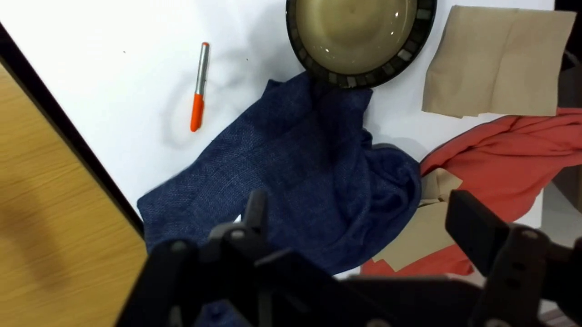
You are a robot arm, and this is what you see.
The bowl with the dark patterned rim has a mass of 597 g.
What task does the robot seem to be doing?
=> handling cloth on a table
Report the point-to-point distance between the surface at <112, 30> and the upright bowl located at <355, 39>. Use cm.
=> ~33.9 cm.
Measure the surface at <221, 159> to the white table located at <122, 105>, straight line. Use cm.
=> ~16.6 cm.
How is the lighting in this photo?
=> bright on the tabletop, gripper in shadow
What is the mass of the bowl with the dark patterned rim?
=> 597 g
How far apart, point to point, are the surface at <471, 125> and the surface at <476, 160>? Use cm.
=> ~6.5 cm.
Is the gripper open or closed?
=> The gripper looks open, with its two fingers apart.
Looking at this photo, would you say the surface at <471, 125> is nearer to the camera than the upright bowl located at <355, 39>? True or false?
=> False.
